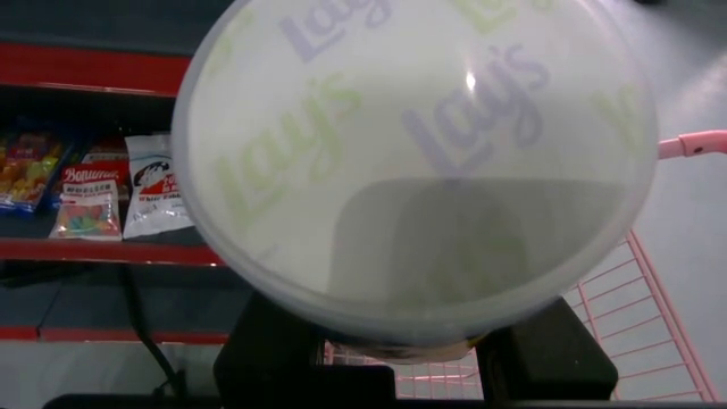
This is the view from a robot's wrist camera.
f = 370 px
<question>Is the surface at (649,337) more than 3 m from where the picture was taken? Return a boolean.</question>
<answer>False</answer>
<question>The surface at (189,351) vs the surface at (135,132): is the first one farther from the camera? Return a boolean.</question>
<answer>True</answer>
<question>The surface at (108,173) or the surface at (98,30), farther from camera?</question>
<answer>The surface at (108,173)</answer>
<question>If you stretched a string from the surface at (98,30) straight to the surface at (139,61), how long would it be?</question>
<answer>0.061 m</answer>
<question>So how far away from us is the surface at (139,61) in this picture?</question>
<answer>0.374 m</answer>
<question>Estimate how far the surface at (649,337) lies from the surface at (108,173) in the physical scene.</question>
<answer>1.624 m</answer>
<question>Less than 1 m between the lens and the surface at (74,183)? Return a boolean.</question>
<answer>True</answer>
